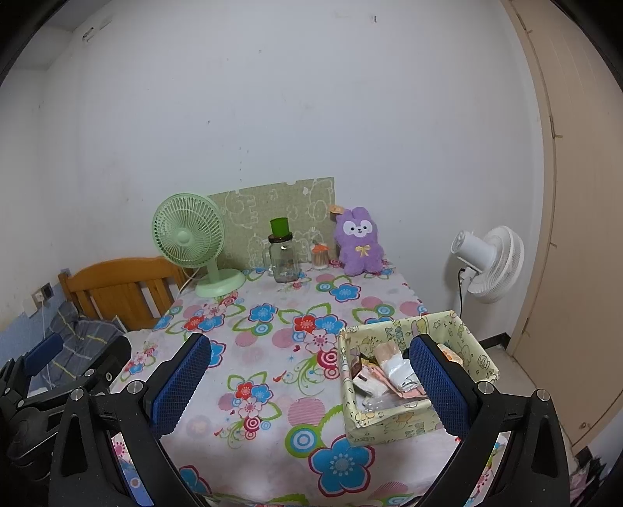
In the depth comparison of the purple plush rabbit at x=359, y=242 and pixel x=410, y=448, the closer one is pixel x=410, y=448.
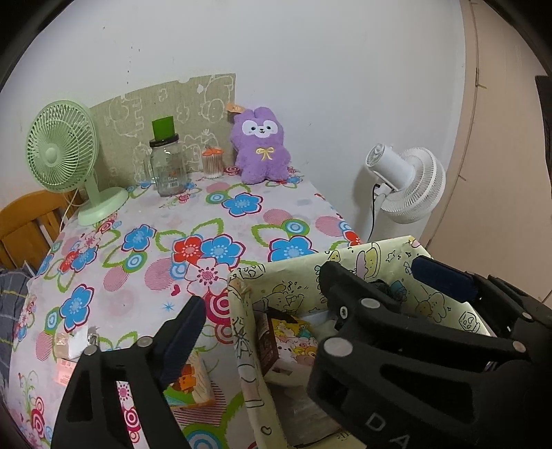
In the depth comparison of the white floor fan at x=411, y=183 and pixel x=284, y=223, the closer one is pixel x=284, y=223.
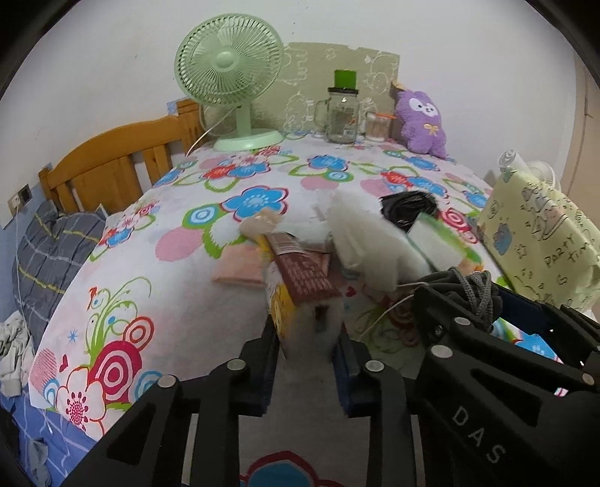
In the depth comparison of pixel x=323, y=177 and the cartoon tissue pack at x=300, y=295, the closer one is the cartoon tissue pack at x=300, y=295.
